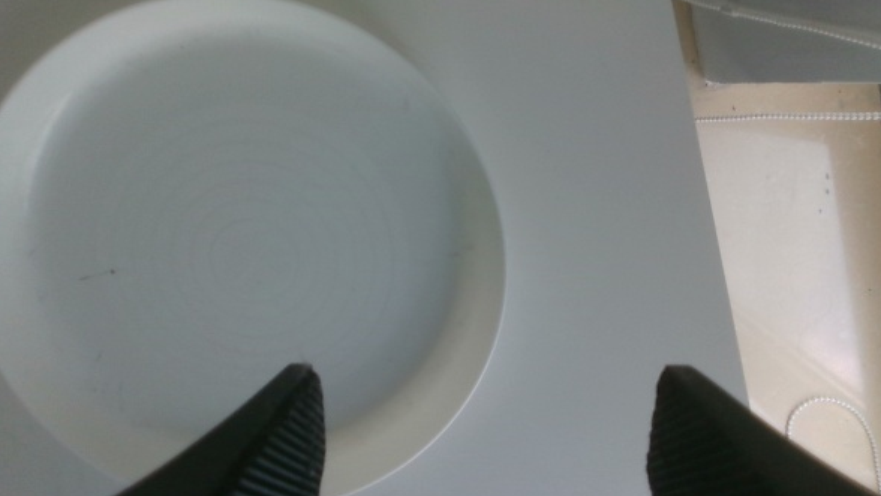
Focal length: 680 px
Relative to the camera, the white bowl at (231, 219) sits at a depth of 25.1 cm.
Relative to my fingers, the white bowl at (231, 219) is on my left.
